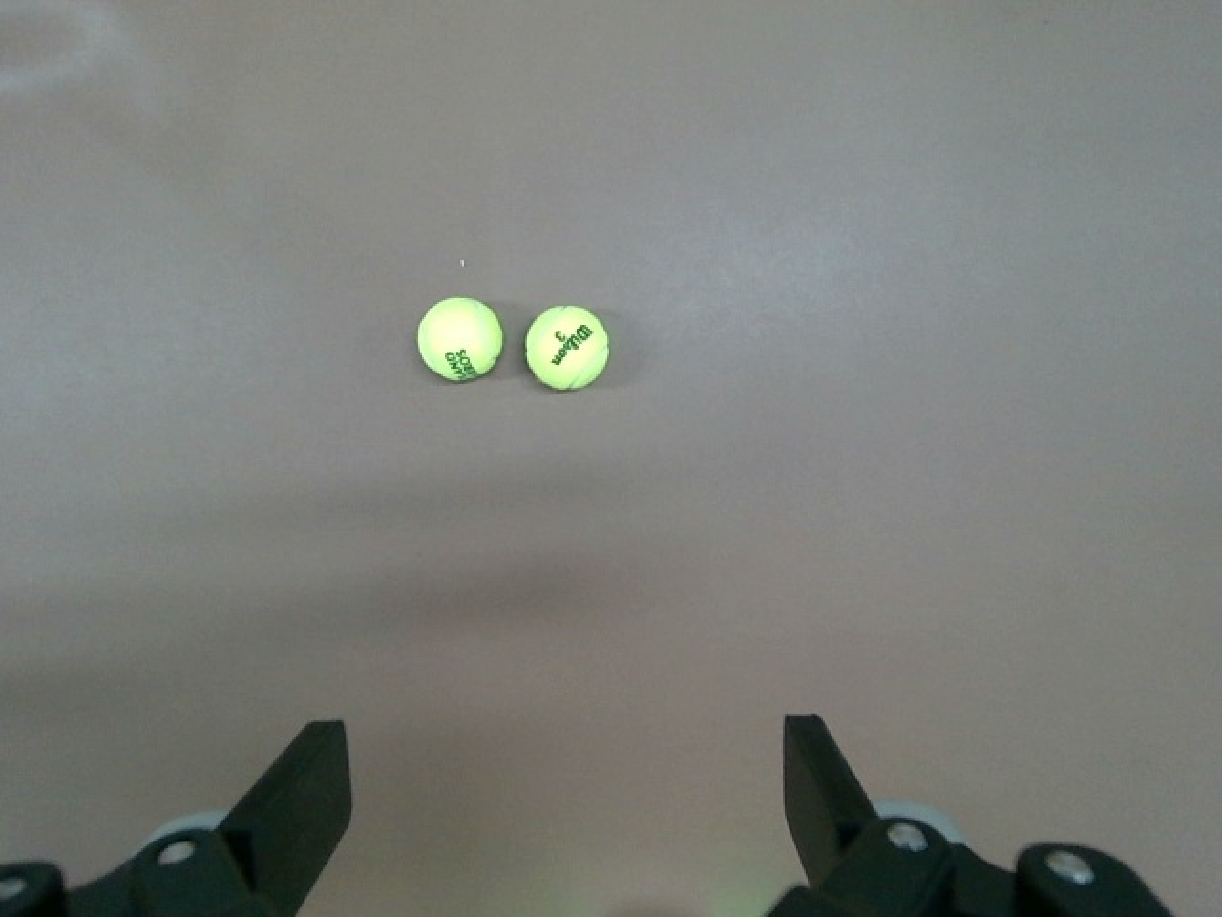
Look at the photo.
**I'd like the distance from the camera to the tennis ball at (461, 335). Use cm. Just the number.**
58.4

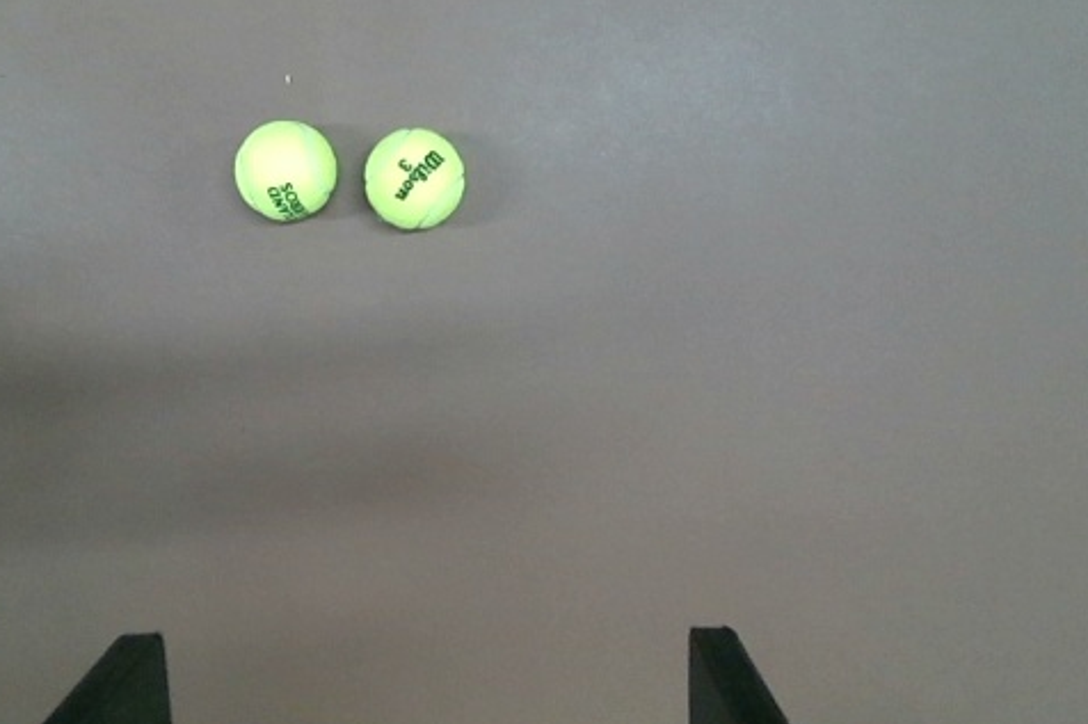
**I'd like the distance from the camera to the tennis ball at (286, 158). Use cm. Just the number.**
58.0

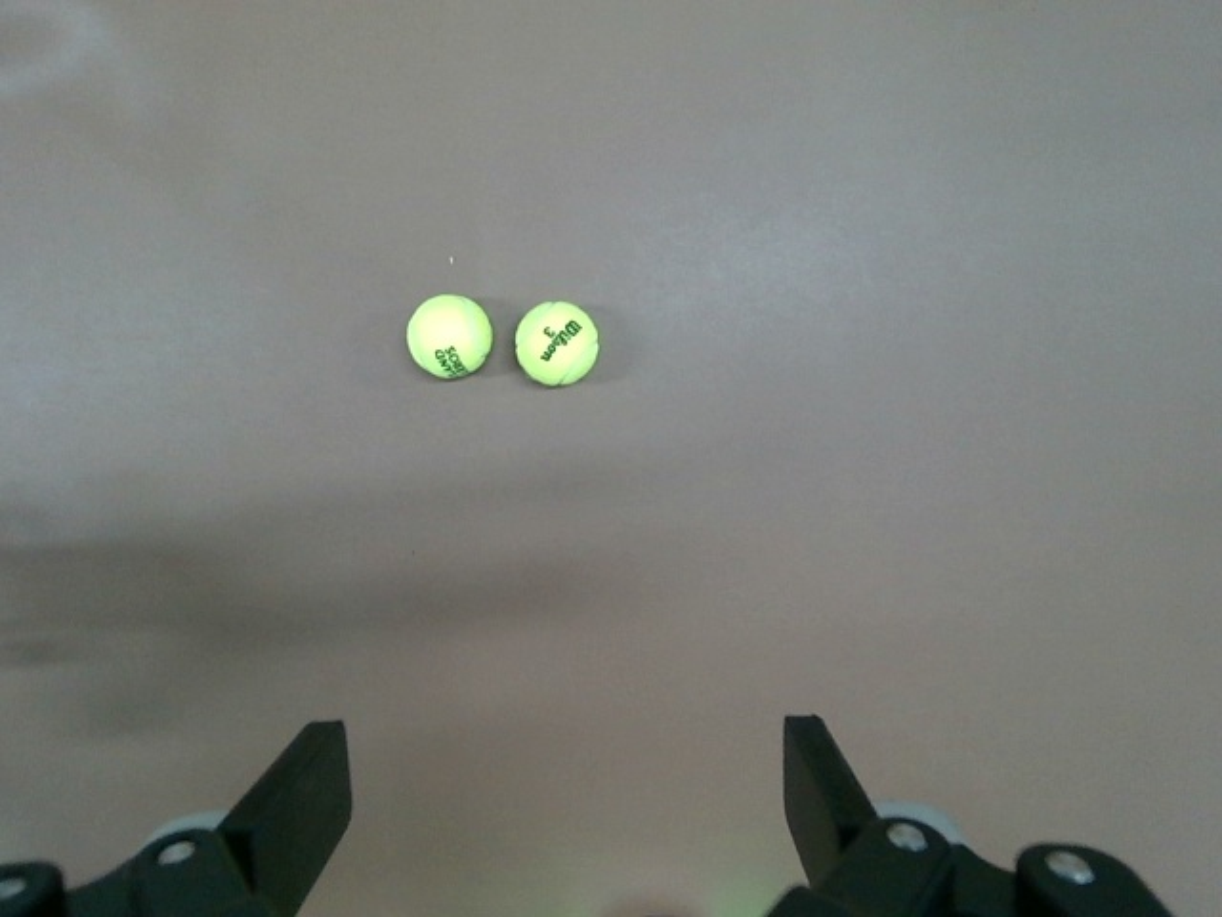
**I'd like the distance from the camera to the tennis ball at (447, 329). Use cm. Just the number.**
58.2

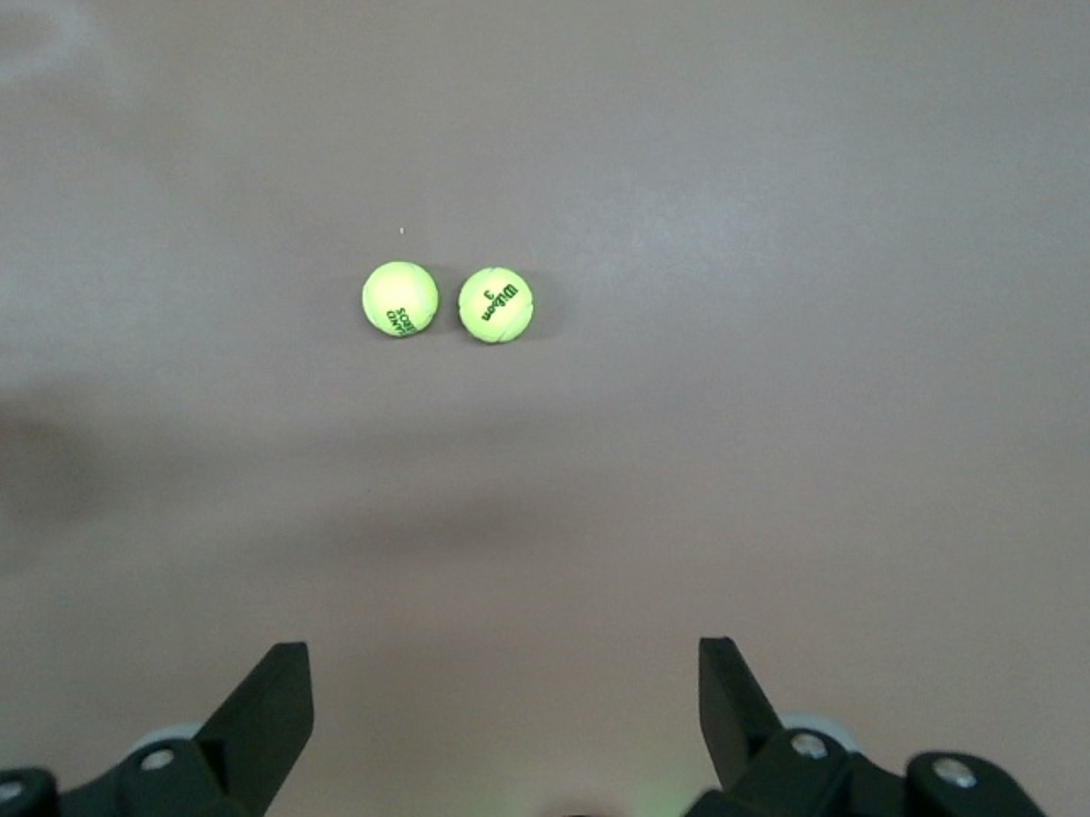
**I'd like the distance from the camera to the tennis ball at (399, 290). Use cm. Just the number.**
58.1

